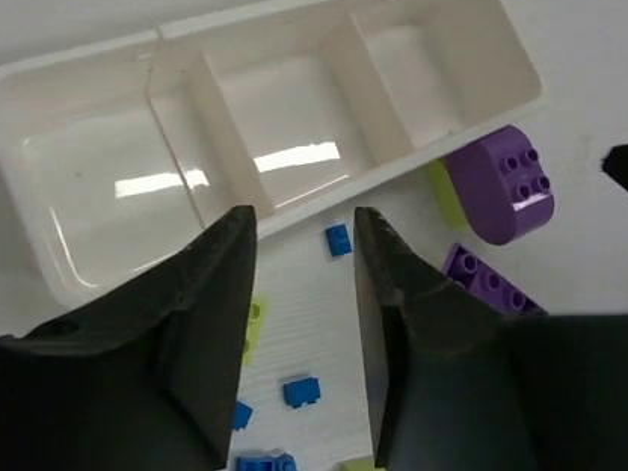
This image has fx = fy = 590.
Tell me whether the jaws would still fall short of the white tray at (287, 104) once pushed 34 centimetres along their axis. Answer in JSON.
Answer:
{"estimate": false}
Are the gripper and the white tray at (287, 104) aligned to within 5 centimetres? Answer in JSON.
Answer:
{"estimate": false}
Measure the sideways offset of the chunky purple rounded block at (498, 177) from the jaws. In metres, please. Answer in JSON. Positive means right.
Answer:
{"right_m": 0.093}
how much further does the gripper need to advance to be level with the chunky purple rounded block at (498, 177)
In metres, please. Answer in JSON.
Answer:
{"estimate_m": 0.106}
